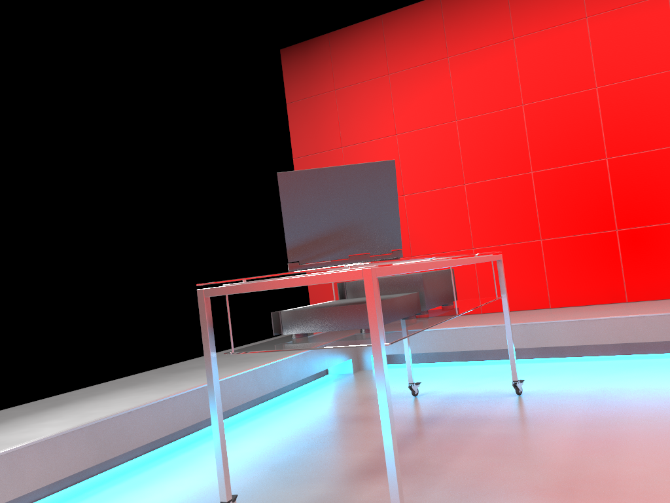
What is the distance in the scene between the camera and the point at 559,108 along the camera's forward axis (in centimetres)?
414

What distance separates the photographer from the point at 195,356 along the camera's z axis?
3.75 metres

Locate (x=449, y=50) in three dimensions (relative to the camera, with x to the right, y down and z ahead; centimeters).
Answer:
(89, -156, 450)

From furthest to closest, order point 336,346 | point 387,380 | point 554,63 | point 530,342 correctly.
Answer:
1. point 554,63
2. point 530,342
3. point 336,346
4. point 387,380

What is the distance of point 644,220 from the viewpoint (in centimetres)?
391

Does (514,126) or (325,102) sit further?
(325,102)

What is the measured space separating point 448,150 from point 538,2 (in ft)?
3.98

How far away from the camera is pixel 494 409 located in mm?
2567

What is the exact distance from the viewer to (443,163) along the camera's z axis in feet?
14.9

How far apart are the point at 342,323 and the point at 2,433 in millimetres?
1312

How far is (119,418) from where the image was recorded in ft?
7.18

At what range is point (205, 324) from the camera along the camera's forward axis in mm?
1646

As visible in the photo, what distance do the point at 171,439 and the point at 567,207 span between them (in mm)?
3049

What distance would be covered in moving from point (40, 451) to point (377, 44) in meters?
3.95

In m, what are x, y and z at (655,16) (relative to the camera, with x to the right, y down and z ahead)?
(2.13, -1.56, 3.86)

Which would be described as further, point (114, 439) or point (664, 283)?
point (664, 283)

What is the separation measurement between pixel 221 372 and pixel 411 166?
2.46 meters

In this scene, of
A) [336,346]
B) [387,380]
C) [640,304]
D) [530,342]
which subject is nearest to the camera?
[387,380]

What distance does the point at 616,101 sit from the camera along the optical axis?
13.1 ft

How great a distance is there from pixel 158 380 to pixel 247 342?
1.32m

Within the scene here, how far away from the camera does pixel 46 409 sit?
2.49 metres

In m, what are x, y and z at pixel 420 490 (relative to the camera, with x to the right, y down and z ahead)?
(0.26, 0.71, 1.74)

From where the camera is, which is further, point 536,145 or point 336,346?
point 536,145
